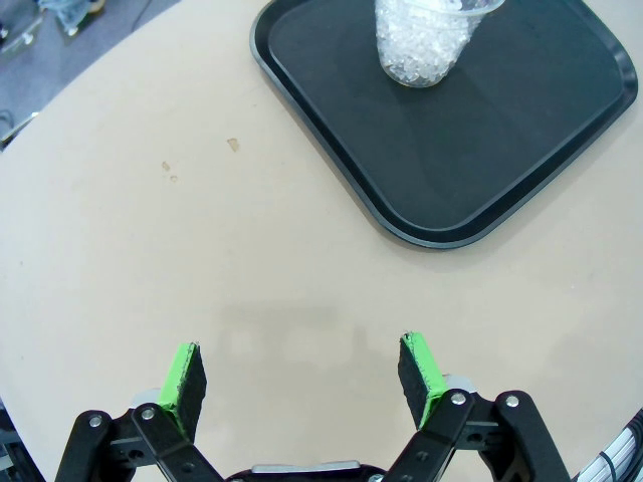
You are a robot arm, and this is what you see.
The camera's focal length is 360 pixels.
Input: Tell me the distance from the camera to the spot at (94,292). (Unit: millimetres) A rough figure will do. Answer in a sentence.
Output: That's 257mm.
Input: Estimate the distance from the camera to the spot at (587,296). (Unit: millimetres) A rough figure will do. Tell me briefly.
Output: Approximately 233mm.
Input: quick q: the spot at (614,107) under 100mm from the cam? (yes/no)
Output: No
